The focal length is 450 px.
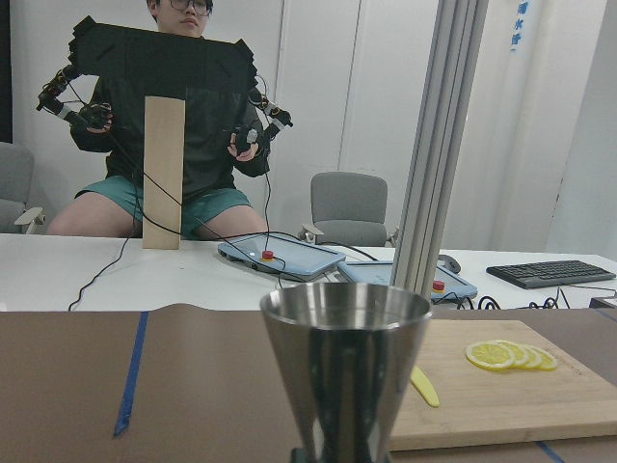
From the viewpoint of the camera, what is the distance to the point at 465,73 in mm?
626

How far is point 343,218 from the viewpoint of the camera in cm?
233.0

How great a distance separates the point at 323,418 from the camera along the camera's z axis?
144 millimetres

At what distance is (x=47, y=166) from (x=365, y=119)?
171.7cm

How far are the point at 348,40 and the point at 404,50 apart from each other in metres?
0.35

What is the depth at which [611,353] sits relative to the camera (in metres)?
0.67

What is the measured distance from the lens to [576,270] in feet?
4.61

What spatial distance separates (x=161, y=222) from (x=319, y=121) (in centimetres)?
155.7

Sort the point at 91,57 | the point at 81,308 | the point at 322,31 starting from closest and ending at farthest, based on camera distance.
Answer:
the point at 81,308 < the point at 91,57 < the point at 322,31

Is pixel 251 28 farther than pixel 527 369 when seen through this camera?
Yes

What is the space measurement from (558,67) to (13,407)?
2625 mm

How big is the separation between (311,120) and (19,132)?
1.47 metres

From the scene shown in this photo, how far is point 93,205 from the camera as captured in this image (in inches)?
52.31

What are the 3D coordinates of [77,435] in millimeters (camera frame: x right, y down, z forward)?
(-202, 176, 389)

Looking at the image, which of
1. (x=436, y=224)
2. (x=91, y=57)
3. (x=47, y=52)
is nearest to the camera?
(x=436, y=224)

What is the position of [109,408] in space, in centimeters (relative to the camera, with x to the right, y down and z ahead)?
(-19.1, 16.7, 42.8)

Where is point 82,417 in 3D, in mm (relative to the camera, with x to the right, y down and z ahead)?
(-209, 169, 412)

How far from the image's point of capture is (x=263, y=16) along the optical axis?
2316 mm

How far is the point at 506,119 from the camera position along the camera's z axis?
253.4cm

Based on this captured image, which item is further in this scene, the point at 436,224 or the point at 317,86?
the point at 317,86

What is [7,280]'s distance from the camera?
0.91 metres

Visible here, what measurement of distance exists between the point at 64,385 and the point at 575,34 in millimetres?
2601
